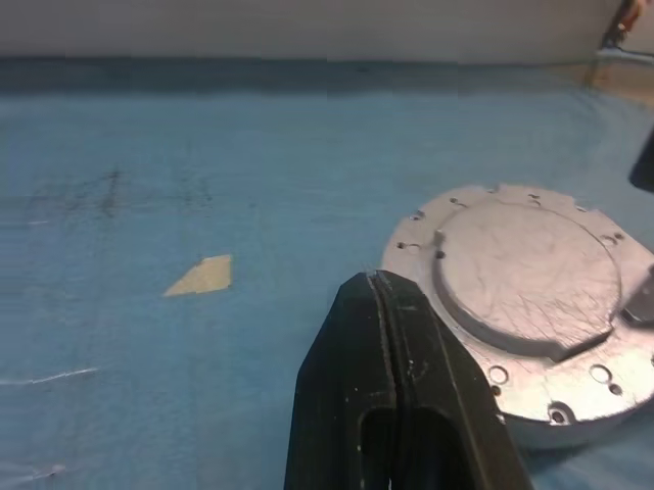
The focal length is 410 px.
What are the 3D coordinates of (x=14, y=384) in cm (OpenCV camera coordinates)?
(-10.8, 4.7, 13.9)

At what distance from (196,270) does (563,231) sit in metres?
0.156

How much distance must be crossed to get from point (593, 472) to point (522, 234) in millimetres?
84

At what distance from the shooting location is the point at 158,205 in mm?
237

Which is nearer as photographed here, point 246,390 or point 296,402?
point 296,402

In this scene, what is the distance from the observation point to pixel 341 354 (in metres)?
0.067

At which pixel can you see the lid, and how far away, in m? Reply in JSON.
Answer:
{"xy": [527, 270], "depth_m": 0.130}

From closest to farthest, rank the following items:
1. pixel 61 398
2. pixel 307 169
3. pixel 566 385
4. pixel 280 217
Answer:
pixel 566 385 → pixel 61 398 → pixel 280 217 → pixel 307 169

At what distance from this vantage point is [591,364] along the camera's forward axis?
114mm

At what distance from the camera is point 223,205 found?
0.799 feet

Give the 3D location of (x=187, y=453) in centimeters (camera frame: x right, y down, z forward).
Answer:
(-4.4, 6.4, 12.5)

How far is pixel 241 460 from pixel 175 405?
0.031m

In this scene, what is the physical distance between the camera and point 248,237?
8.67 inches

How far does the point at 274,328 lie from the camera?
0.170 metres

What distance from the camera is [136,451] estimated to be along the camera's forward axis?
0.406 ft

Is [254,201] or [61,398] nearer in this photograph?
[61,398]

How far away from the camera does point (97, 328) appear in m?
0.161

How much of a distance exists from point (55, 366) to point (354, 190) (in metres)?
0.196
